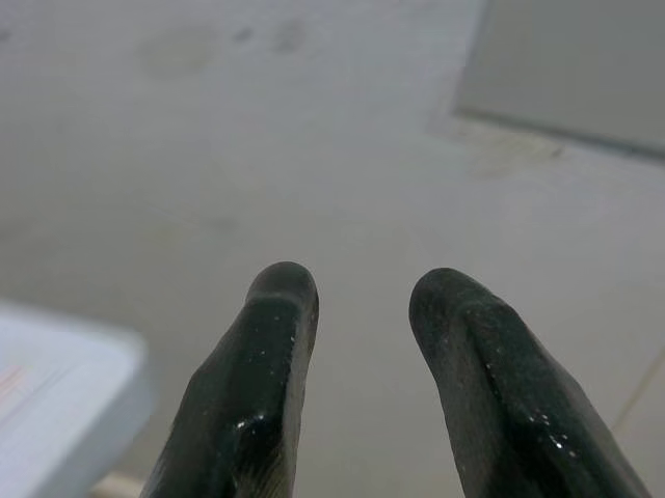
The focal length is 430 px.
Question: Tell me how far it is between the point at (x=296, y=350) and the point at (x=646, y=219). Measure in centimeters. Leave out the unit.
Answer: 39.2

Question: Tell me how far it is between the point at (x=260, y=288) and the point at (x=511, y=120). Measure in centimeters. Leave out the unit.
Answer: 31.2

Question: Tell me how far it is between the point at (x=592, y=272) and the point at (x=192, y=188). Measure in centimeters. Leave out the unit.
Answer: 38.2

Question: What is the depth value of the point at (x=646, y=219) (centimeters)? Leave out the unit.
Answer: 35.3

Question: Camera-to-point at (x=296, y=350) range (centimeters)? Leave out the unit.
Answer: 6.8

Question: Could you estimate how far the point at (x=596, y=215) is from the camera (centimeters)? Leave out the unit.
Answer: 35.7

